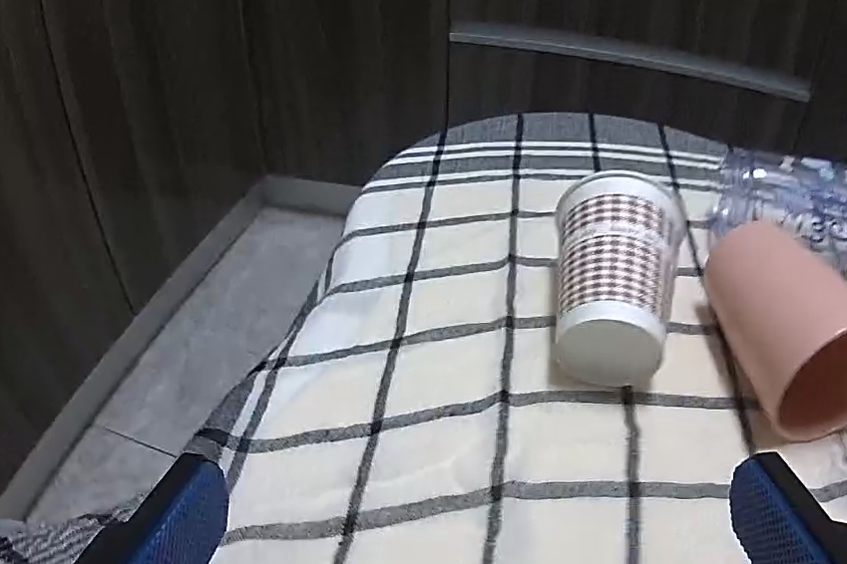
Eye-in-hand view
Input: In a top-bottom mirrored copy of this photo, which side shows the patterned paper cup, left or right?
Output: Right.
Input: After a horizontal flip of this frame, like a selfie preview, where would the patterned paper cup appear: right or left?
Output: Left.
